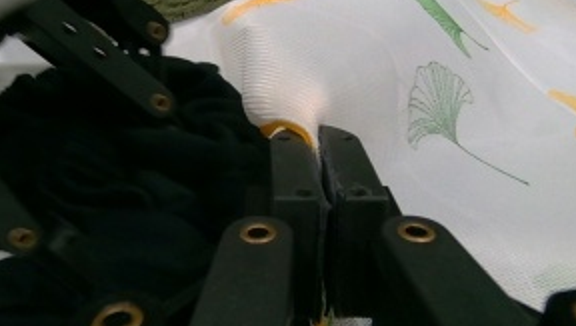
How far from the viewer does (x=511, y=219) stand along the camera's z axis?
0.780ft

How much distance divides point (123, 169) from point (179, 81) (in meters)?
0.047

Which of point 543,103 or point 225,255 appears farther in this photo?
point 543,103

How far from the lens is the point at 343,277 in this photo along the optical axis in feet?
0.277

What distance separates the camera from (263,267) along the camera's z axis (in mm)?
66

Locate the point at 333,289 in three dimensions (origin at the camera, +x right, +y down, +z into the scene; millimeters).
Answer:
(9, 25, 87)

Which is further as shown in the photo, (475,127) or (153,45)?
(475,127)

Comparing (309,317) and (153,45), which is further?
(153,45)

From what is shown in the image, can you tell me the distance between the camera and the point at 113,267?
0.094 metres

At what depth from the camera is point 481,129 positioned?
0.272m

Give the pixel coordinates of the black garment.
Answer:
(103, 163)

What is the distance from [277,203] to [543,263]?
0.641ft

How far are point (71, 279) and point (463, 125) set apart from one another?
0.240m

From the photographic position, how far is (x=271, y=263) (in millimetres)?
67

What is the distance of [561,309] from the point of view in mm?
59

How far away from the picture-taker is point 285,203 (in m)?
0.081

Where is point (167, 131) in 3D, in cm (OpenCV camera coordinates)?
(-3.6, -1.0, 12.8)

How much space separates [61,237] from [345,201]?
0.061 m

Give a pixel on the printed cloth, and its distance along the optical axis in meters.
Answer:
(503, 93), 0.289 meters
